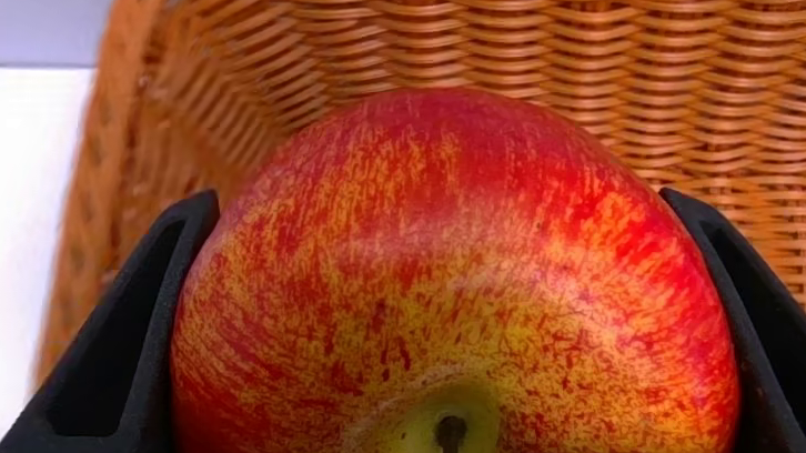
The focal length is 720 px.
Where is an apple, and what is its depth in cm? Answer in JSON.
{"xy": [447, 272], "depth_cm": 7.2}
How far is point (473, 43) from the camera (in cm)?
21.7
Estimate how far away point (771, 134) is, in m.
0.23
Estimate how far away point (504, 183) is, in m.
0.08
